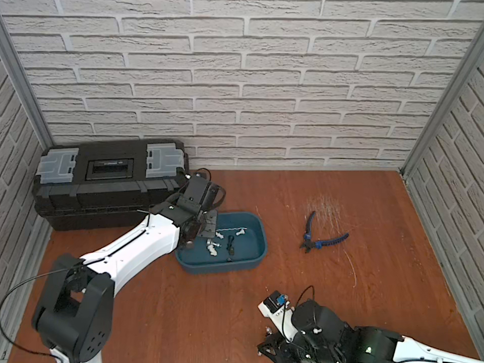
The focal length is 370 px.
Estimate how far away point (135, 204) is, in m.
0.977
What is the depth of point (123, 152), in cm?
102.3
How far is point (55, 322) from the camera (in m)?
0.494
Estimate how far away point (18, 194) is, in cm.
102.0
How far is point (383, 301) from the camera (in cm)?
94.0
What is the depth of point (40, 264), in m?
1.008
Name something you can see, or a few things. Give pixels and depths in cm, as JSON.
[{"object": "blue handled pliers", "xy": [308, 244], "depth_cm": 103.2}]
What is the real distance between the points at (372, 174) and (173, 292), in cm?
76.6
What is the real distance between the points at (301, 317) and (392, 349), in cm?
14.4
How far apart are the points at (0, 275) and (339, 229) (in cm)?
93.9
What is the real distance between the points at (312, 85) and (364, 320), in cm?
64.8
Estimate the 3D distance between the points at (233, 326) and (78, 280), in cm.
47.8
